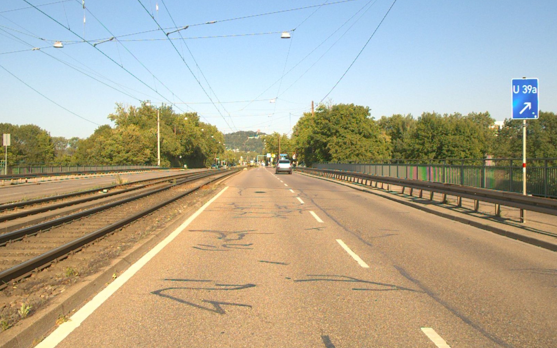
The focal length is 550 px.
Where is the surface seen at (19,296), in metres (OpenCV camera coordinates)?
(-2.84, 1.28, 6.06)

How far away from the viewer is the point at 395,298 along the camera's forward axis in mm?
6371

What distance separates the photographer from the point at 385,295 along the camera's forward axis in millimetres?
6476

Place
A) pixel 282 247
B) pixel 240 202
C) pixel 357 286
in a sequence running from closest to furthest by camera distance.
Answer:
pixel 357 286, pixel 282 247, pixel 240 202

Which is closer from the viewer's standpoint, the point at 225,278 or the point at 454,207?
the point at 225,278

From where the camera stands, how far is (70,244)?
9.92 meters

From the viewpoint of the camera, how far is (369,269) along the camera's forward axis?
8.06 meters

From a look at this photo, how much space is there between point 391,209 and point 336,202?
2796 millimetres

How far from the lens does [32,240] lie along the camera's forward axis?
1023 centimetres

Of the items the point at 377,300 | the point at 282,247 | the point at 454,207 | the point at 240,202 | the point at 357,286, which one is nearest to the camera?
the point at 377,300

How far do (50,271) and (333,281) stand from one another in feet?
12.2

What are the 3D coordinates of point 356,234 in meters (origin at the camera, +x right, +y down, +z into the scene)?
(1.65, 1.22, 11.85)

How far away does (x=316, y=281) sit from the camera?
23.7 ft

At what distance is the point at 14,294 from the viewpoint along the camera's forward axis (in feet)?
20.0

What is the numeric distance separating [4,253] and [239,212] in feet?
26.6

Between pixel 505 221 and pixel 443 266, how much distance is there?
550cm

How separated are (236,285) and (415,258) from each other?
3510 mm

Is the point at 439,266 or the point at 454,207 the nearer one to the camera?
the point at 439,266

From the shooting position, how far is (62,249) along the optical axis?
938cm

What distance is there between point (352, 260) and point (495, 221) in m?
5.98

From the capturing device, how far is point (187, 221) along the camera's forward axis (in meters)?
13.8

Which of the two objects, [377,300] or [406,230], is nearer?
[377,300]

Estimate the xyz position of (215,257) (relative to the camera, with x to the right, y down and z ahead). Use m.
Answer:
(-1.00, 1.27, 8.88)
